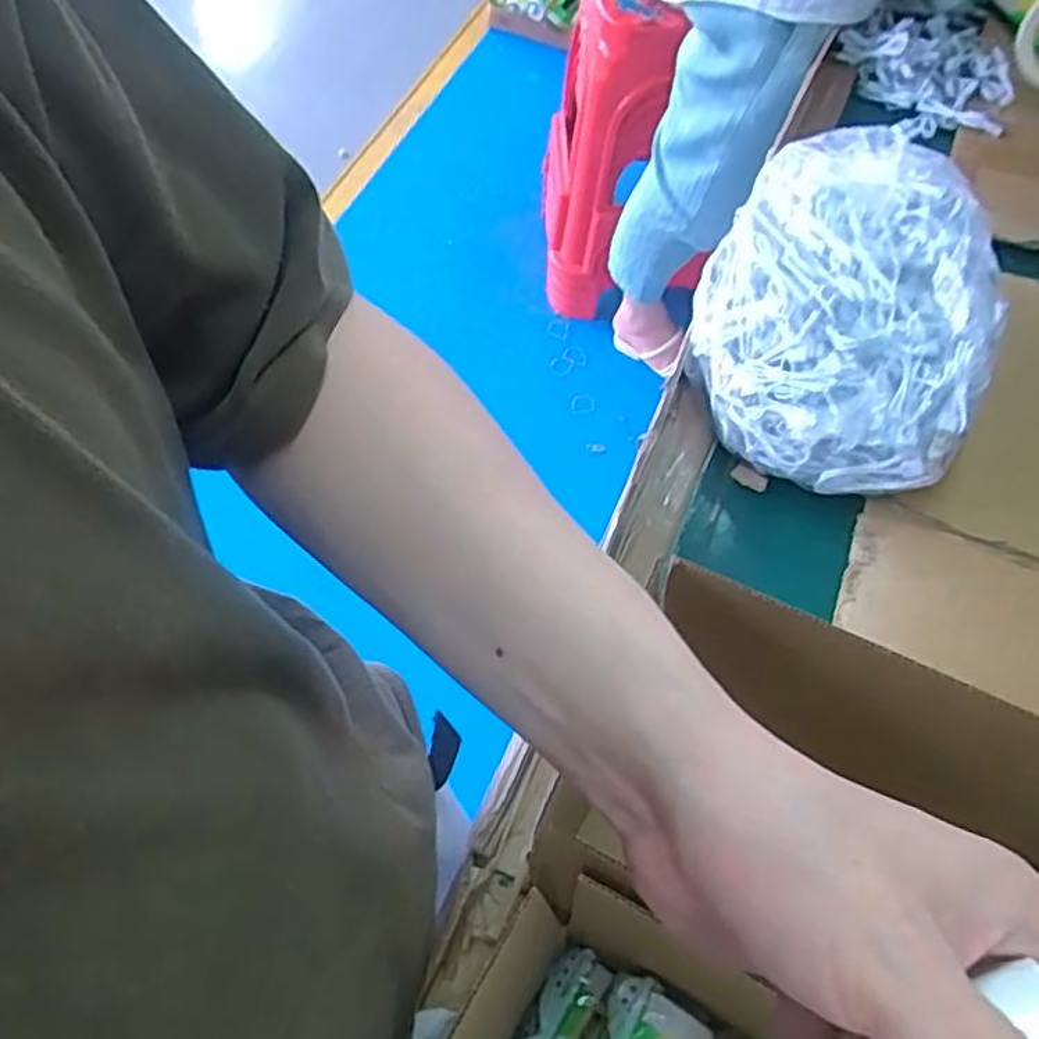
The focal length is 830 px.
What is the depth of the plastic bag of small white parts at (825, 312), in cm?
69.1
